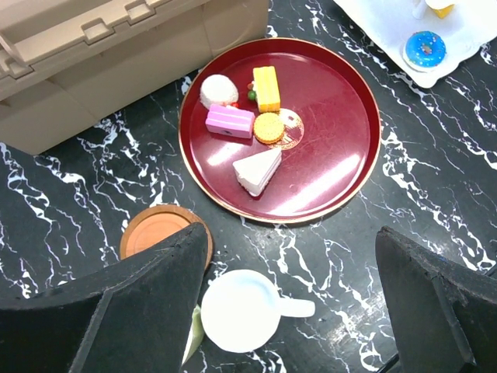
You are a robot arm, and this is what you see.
1. Someone sees this photo reflected in a mirror. Which half, right or left, should they look at to find the part of the red plate at column 329, row 143?
left
2. Would cropping away the right half of the photo leave the part of the red plate at column 329, row 143 in it?
no
3. Which sideways error, left or right from the camera's view, does the white mug have when the gripper is the reference?
left
